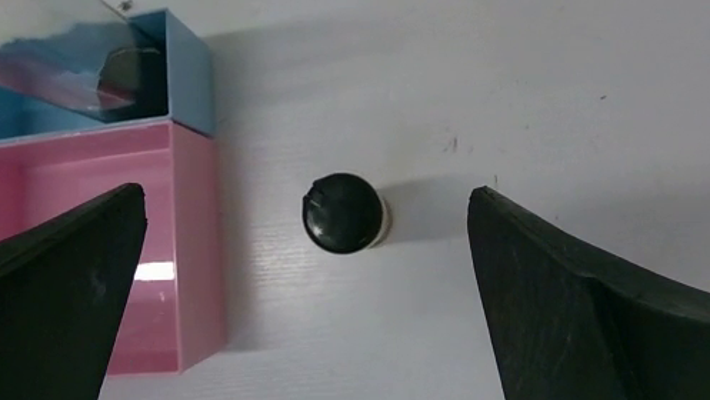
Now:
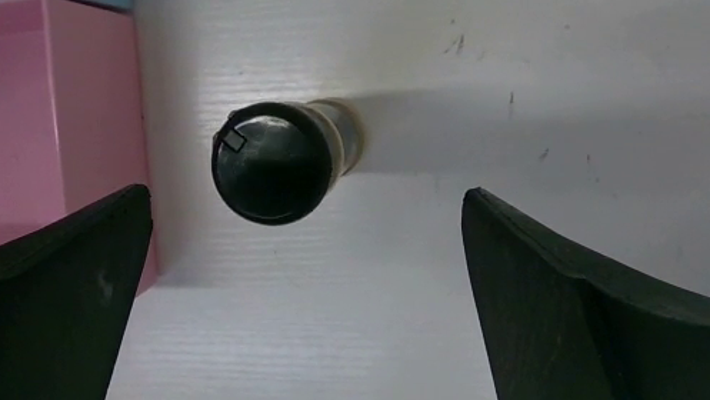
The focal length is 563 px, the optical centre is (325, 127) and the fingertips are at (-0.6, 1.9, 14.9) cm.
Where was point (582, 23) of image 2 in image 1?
[537, 123]
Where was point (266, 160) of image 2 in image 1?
[340, 207]
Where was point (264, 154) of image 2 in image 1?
[338, 204]
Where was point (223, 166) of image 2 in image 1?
[308, 216]
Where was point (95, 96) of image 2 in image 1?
[194, 194]
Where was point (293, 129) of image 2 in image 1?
[356, 187]
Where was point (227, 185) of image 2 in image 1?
[311, 228]
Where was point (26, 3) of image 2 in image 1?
[156, 127]
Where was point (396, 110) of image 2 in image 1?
[413, 195]
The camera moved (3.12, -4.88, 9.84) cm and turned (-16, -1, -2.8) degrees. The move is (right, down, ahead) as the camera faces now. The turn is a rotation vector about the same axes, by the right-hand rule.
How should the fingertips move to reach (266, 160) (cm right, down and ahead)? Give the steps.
Same point in image 1: (340, 207)
Lens distortion: small
Corrected for the turn = (340, 207) rotated by (16, 1, 2.8) degrees = (350, 50)
Shift in y = 50 - 160 = -110 px
Pixels from centre = 50 - 127 = -77 px
Depth = (focal length * move down - pixels from centre * move ahead) / shift = (563 * (-4.88) - (-77) * 9.84) / (-110) = (-2747.44 - (-757.68)) / (-110) = -1989.76 / (-110) = 18.1 cm
Right of the camera = (x - centre x) * depth / focal length = (266 - 325) * 18.1 / 563 = -1.9 cm
Down from the camera = (y - centre y) * depth / focal length = (160 - 127) * 18.1 / 563 = 1.1 cm
Offset = (right, down, depth) - fingertips = (-1.9, 1.1, 18.1) - (-0.6, 1.9, 14.9) = (-1.3, -0.8, 3.2) cm
Between the fingers? no
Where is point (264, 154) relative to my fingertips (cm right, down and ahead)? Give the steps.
Same point in image 1: (338, 204)
Lens distortion: small
Corrected for the turn = (338, 204) rotated by (16, 1, 2.8) degrees = (348, 47)
Shift in y = 47 - 154 = -107 px
Pixels from centre = 47 - 127 = -80 px
Depth = (focal length * move down - pixels from centre * move ahead) / shift = (563 * (-4.88) - (-80) * 9.84) / (-107) = (-2747.44 - (-787.2)) / (-107) = -1960.24 / (-107) = 18.3 cm
Right of the camera = (x - centre x) * depth / focal length = (264 - 325) * 18.3 / 563 = -2.0 cm
Down from the camera = (y - centre y) * depth / focal length = (154 - 127) * 18.3 / 563 = 0.9 cm
Offset = (right, down, depth) - fingertips = (-2.0, 0.9, 18.3) - (-0.6, 1.9, 14.9) = (-1.4, -1.0, 3.4) cm
Between the fingers? no
